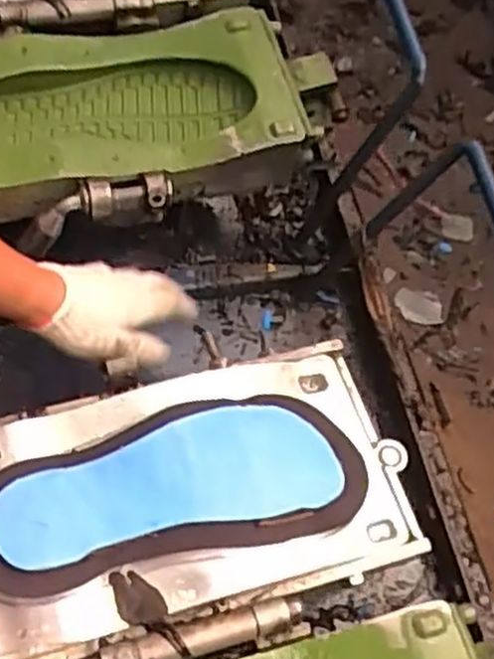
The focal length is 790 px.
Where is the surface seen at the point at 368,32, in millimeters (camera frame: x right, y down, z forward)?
(189, -467, 1358)

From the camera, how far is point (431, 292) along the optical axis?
1039 millimetres

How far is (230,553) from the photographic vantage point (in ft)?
1.85

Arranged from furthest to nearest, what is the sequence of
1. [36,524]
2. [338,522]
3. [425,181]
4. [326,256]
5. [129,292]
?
[326,256]
[425,181]
[129,292]
[338,522]
[36,524]

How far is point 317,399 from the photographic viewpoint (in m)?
0.68

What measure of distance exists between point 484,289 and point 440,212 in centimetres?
13.0

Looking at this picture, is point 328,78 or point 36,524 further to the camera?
point 328,78

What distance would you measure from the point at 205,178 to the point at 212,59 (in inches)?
5.71

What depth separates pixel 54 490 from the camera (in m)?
0.56

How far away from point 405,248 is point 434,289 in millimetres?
66

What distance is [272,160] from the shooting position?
2.662ft

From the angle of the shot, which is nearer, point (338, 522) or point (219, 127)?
point (338, 522)

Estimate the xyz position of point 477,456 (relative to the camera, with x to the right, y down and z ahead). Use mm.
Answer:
(257, 144, 894)

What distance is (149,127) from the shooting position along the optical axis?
0.85m

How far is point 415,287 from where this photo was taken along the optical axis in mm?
1038

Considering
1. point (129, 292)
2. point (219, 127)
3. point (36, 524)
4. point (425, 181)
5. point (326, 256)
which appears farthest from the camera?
point (326, 256)

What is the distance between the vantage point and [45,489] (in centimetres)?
55.5

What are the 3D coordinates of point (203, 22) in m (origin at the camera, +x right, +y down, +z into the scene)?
(-0.048, -0.312, 0.862)

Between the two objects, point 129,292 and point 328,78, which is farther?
point 328,78

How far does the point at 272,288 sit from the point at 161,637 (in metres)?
0.49

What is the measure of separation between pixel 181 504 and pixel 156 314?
0.21 m

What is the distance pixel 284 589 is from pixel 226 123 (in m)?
0.49

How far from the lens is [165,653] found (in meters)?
0.51
